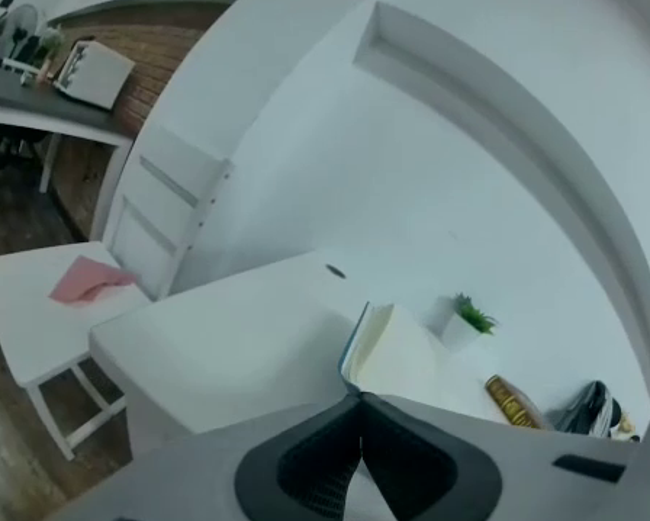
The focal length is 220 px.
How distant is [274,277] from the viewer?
0.390 metres

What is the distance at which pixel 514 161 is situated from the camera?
0.531m

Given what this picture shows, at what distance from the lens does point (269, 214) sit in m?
0.706

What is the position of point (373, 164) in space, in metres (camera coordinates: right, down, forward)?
(0.140, -0.289, 0.626)

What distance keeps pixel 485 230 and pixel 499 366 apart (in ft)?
1.699

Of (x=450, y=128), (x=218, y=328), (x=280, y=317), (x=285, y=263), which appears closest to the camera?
(x=218, y=328)

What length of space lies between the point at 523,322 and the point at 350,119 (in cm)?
90.1

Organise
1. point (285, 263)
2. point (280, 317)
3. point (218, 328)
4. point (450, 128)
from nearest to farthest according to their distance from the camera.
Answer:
point (218, 328)
point (280, 317)
point (285, 263)
point (450, 128)

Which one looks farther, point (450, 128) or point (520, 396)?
point (450, 128)

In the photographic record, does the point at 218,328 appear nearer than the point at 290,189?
Yes

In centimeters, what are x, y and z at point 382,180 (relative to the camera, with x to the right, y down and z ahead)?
(16.6, -24.1, 62.7)

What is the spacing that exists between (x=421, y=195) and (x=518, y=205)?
0.334 meters

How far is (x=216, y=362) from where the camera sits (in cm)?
18.6

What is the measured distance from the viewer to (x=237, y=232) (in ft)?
2.400

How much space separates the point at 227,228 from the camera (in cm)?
65.7

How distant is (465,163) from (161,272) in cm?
94.2

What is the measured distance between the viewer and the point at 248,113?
1.577 ft

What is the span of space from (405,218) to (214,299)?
55.5 centimetres

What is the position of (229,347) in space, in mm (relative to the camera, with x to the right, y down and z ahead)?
(-100, 88, 210)

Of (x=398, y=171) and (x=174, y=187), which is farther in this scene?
(x=398, y=171)

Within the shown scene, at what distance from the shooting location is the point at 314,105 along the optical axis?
2.010ft

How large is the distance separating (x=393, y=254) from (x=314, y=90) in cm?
53.7

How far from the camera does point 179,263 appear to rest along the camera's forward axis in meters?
0.540
